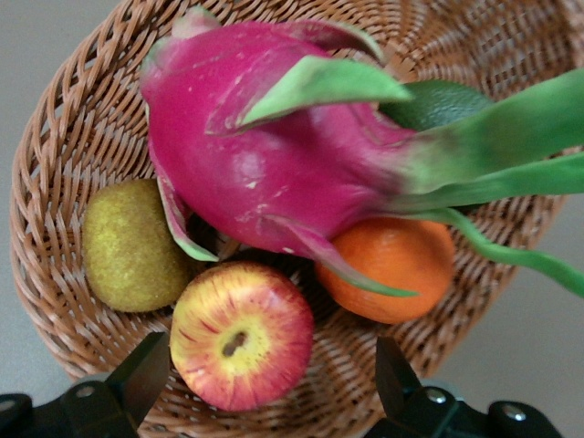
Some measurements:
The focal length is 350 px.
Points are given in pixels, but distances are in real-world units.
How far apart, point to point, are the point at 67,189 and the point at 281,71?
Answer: ~0.122 m
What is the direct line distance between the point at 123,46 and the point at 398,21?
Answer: Close to 0.183 m.
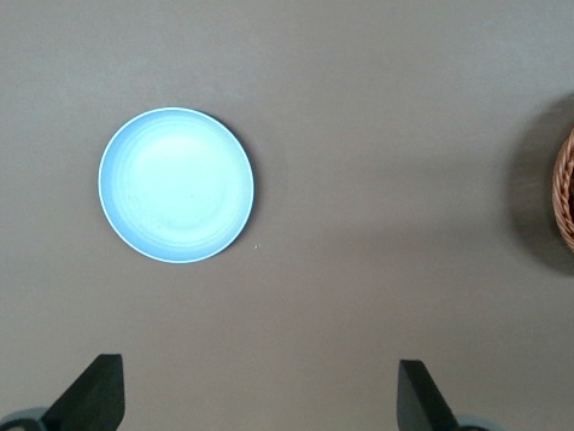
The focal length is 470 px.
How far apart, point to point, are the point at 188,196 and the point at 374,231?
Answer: ~0.250 m
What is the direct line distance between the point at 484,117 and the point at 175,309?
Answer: Close to 0.485 m.
